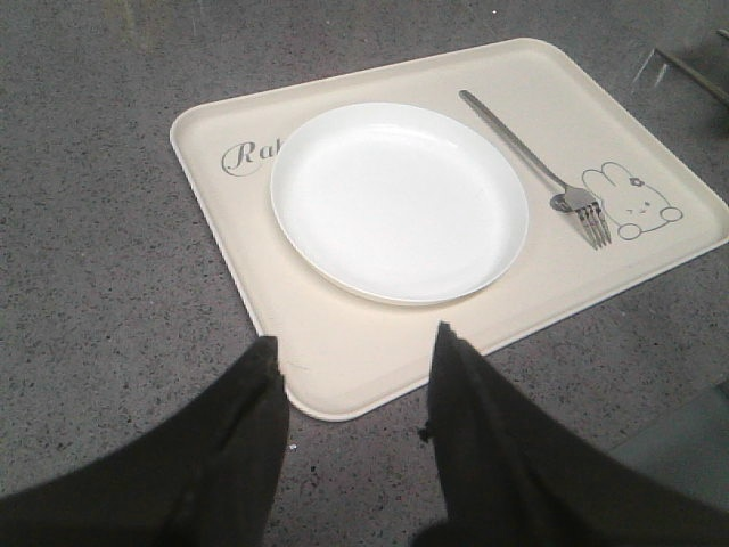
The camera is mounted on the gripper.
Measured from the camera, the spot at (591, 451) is 8 centimeters away.
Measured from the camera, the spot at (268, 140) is 43 centimeters away.
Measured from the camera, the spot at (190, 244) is 37 centimeters away.
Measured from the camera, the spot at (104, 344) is 32 centimeters away.
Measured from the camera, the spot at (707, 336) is 38 centimeters away.
